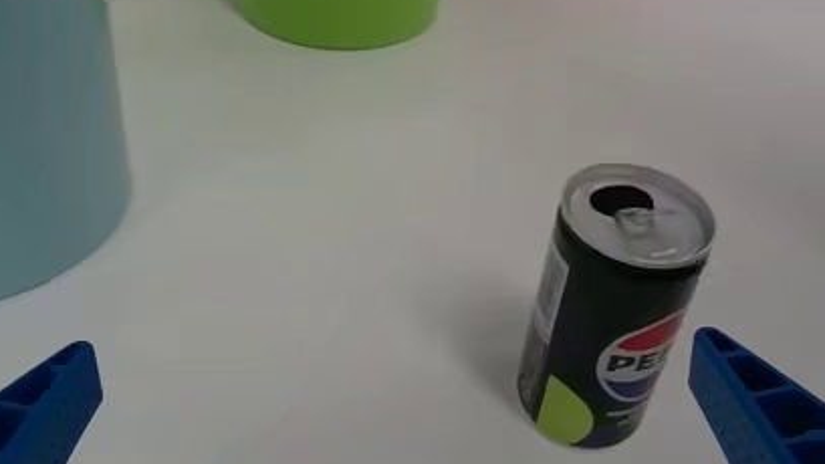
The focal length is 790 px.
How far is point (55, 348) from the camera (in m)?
0.335
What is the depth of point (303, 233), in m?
0.401
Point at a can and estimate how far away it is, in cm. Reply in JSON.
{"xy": [614, 307], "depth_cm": 26.3}
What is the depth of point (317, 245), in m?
0.395
